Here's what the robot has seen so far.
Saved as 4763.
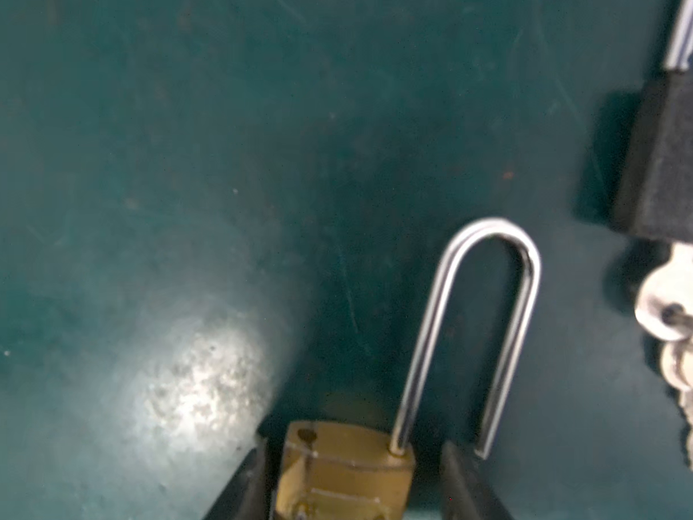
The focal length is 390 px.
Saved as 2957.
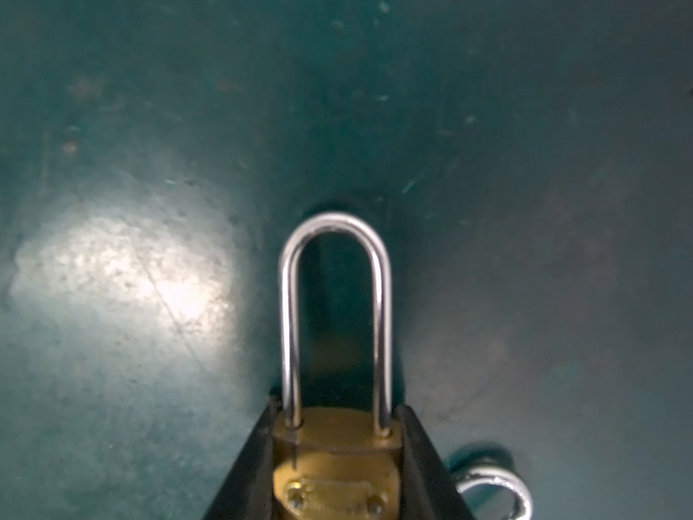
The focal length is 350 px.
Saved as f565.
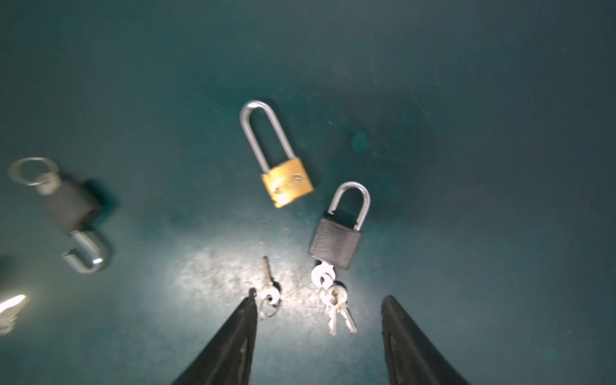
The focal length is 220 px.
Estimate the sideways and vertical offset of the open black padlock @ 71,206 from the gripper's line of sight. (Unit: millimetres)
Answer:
183 to the left, then 2 up
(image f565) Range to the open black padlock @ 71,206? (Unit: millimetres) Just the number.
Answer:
161
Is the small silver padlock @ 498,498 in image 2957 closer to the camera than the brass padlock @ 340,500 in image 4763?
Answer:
No
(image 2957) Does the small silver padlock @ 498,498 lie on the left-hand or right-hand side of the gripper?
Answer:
right
